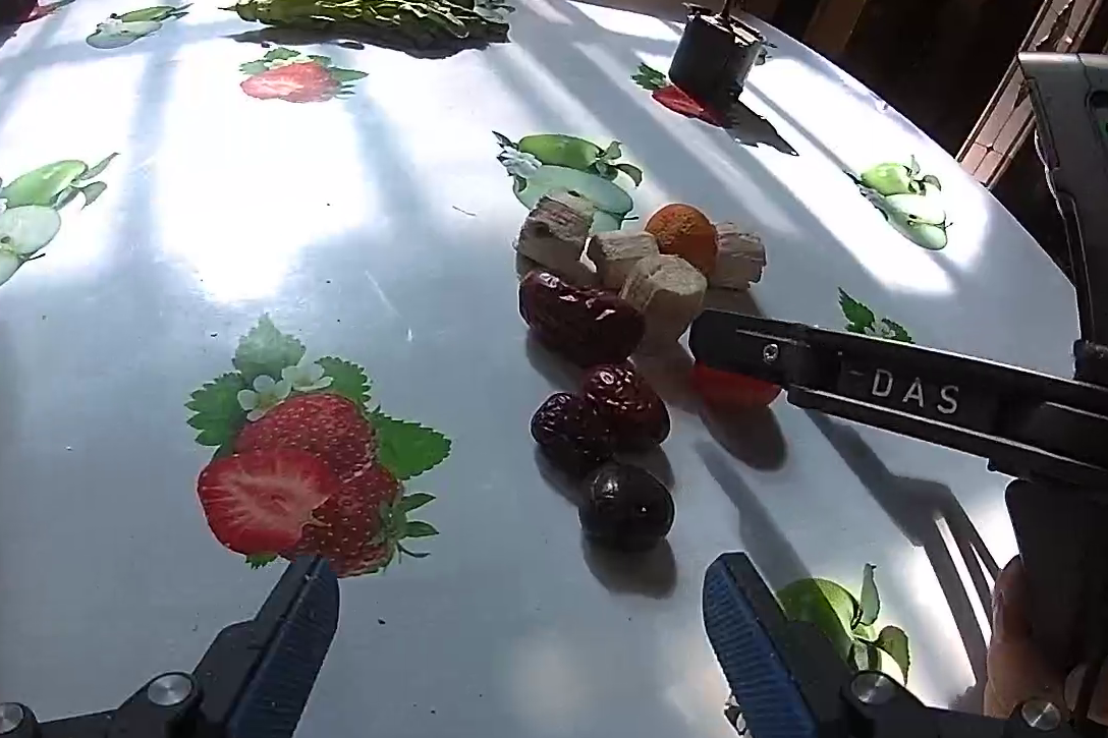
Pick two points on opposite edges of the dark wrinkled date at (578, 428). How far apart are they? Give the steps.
Real span ≈ 2.1 cm
Edge pixels: (548, 459), (598, 408)
Apparent span = √((598 − 548)² + (459 − 408)²) = 71 px
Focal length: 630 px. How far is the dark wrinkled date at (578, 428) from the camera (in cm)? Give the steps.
Depth = focal length × real span ÷ apparent span = 630 × 2.1 ÷ 71 = 18.6 cm
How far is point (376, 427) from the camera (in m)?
0.186
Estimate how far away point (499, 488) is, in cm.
18.2
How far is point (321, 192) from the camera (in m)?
0.249
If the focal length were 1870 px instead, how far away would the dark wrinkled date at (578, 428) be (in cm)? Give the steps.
Depth = focal length × real span ÷ apparent span = 1870 × 2.1 ÷ 71 = 55.3 cm
